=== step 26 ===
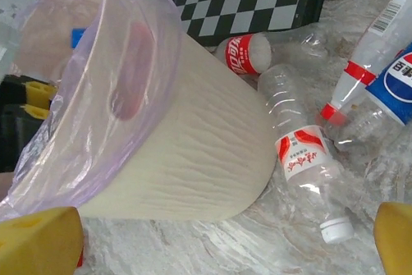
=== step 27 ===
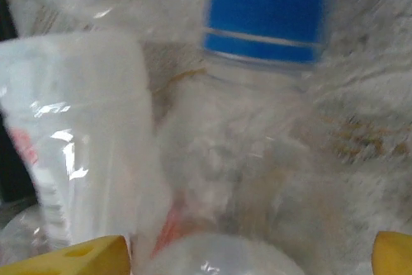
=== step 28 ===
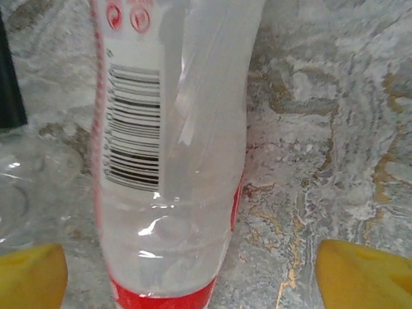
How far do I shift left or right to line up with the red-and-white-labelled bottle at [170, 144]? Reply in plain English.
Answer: It's 6 mm to the left.
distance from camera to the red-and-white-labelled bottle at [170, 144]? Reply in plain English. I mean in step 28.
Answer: It's 92 mm away.
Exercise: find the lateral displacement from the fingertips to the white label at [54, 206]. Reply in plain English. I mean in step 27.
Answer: Just about 76 mm to the left.
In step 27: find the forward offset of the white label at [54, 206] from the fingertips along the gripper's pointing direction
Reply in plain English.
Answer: 30 mm or so.
